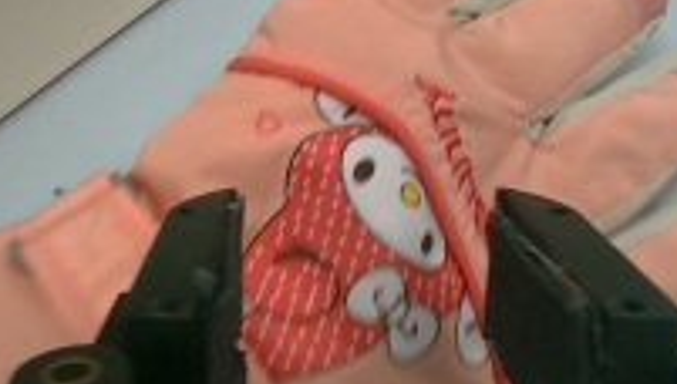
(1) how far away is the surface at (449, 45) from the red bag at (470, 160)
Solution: Not in the image.
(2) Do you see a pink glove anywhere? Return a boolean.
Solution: True
